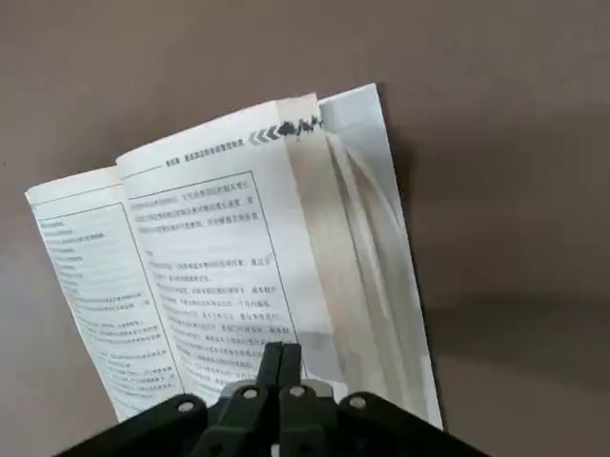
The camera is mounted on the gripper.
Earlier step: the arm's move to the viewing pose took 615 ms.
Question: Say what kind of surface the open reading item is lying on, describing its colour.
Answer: On a plain brown surface

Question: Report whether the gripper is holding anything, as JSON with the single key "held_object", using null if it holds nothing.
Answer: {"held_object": null}

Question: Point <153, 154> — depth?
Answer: 182 millimeters

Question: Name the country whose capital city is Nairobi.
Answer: Nairobi is the capital city of Kenya.

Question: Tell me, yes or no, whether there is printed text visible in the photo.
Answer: Yes, there is printed text visible.

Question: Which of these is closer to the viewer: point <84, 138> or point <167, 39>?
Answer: Point <167, 39>

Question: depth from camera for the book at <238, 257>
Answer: 172 millimeters

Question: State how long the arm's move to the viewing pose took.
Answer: 615 ms

